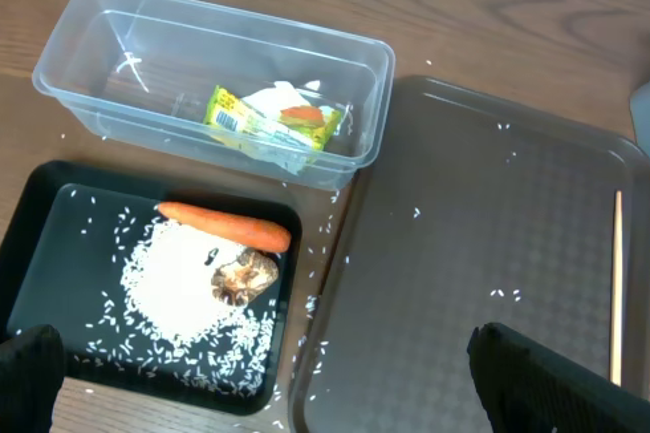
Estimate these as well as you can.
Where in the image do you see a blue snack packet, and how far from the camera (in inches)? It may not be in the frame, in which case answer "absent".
absent
Is there a snack wrapper in view? Write 1 for yes and 0 for no.
1
